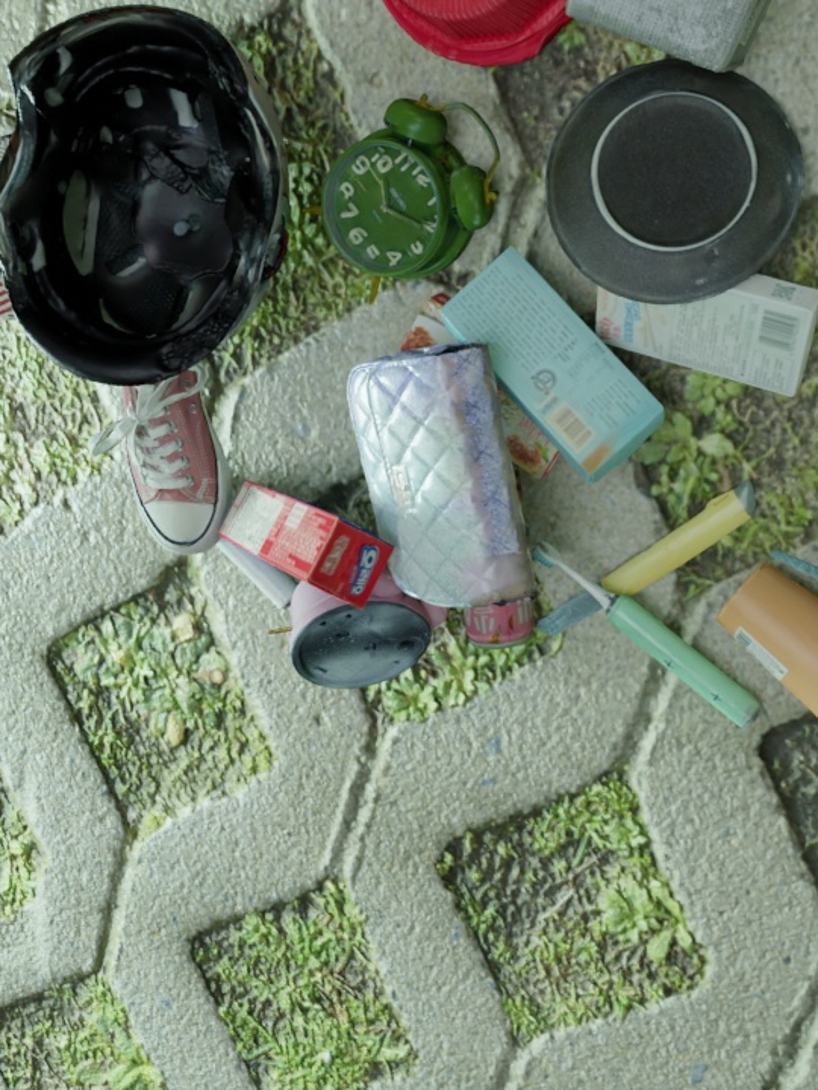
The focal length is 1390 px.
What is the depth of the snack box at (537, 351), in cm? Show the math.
Edges: (472, 279), (631, 454)
Actual span ≈ 17.7 cm
Apparent span = sqrt((631 - 472)^2 + (454 - 279)^2) = 236 px
Depth = focal length * actual span / apparent span = 1390 * 17.7 / 236 = 104.2 cm
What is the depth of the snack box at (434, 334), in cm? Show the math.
Edges: (423, 305), (542, 478)
Actual span ≈ 16.5 cm
Apparent span = sqrt((542 - 423)^2 + (478 - 305)^2) = 210 px
Depth = focal length * actual span / apparent span = 1390 * 16.5 / 210 = 109.2 cm
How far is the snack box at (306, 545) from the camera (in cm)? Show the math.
Edges: (230, 506), (379, 577)
Actual span ≈ 13.2 cm
Apparent span = sqrt((379 - 230)^2 + (577 - 506)^2) = 165 px
Depth = focal length * actual span / apparent span = 1390 * 13.2 / 165 = 111.2 cm
